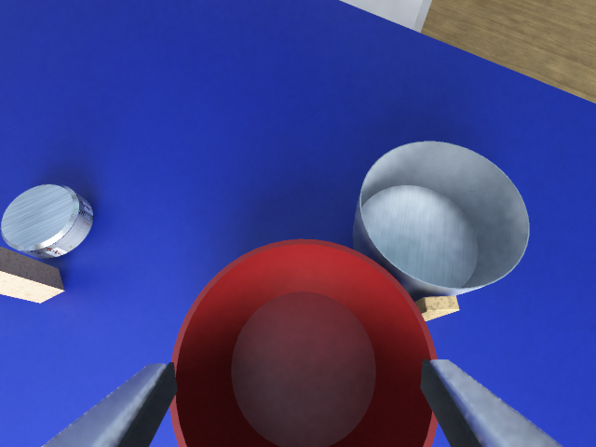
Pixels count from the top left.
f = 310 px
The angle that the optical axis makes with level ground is 66°.
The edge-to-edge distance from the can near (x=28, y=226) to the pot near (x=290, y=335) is 20 centimeters.
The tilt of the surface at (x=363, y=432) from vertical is 25°.
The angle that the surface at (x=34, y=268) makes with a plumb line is 0°.
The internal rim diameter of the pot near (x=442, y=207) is 15 centimeters.
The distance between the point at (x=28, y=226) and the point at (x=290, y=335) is 31 centimeters.
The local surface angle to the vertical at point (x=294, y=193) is 90°.
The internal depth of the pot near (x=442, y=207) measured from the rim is 8 centimeters.
